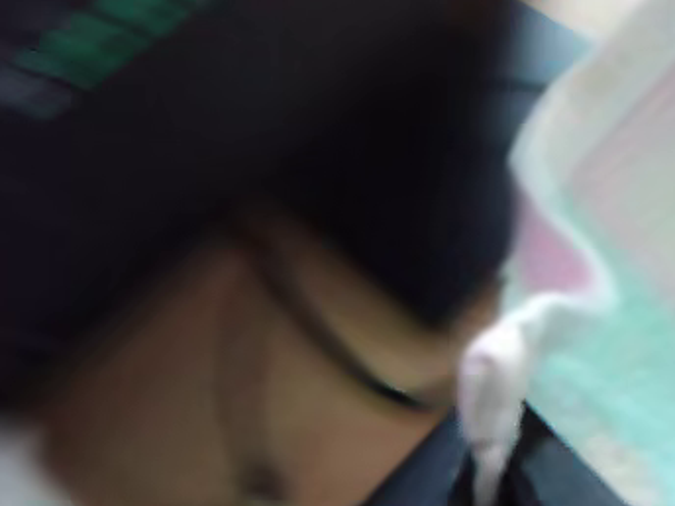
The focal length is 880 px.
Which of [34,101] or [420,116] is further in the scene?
[420,116]

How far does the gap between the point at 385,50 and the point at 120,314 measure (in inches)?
5.50

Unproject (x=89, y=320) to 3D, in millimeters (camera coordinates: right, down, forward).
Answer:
(-86, 23, 328)

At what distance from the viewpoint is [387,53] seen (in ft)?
1.14

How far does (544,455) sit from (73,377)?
0.38 m

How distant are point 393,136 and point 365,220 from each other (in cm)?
5.3

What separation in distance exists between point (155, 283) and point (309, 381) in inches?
4.13

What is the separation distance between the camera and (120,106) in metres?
0.29

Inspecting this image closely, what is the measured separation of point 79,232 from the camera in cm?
30.8

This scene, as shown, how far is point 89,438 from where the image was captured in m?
0.43

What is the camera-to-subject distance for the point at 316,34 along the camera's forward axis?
324 millimetres

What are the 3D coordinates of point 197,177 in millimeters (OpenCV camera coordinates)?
(-49, -27, 325)

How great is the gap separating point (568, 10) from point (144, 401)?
30.9cm

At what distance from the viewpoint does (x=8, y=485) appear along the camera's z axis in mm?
384

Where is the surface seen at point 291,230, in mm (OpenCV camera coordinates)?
(-23, -12, 465)

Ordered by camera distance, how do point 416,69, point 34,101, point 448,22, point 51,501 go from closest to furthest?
point 34,101 → point 448,22 → point 51,501 → point 416,69

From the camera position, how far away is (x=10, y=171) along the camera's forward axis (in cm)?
28.3

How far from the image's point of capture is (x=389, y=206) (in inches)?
17.49

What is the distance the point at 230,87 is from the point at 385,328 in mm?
152

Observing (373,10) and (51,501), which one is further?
(51,501)

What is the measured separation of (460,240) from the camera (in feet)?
1.39

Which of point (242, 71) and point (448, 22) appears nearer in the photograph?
point (242, 71)

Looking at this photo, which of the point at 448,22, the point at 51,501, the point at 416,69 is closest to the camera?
the point at 448,22
